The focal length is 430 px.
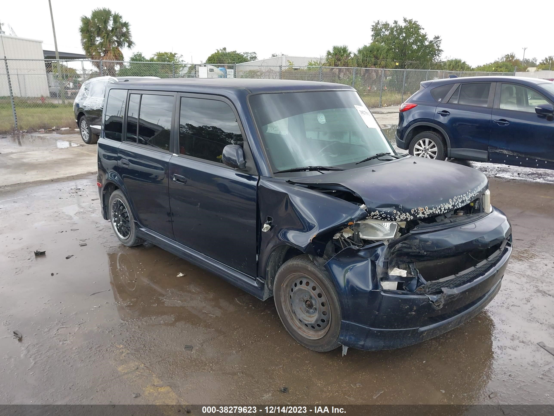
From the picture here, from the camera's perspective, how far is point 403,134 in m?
9.22

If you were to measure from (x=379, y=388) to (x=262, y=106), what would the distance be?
90.5 inches

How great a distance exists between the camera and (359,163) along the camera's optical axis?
3.73m

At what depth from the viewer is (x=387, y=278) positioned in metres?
2.79

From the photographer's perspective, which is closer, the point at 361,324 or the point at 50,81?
the point at 361,324

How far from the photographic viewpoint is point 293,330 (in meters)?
3.30

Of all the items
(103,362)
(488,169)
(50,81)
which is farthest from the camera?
(50,81)

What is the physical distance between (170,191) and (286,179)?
4.58ft

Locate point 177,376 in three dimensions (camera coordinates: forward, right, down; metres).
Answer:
(3.03, -0.70, 1.18)

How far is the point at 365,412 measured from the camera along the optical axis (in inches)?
105

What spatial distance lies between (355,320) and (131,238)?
3244 mm

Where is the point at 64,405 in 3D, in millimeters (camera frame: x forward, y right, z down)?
(2768, -1361, 1263)

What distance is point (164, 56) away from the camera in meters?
38.4

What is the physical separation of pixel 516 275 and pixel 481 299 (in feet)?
5.45

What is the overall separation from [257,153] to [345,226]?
991mm

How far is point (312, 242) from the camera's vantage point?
2.90m

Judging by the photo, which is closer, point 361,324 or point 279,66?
point 361,324

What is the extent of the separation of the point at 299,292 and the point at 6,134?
15807mm

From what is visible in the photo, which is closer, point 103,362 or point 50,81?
point 103,362

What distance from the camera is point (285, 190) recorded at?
3.15 meters

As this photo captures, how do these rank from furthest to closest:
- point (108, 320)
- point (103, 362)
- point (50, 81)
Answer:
point (50, 81) > point (108, 320) > point (103, 362)

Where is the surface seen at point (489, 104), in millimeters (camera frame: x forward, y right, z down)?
(8070, 3965, -1935)

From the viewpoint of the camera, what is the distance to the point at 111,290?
4316 millimetres
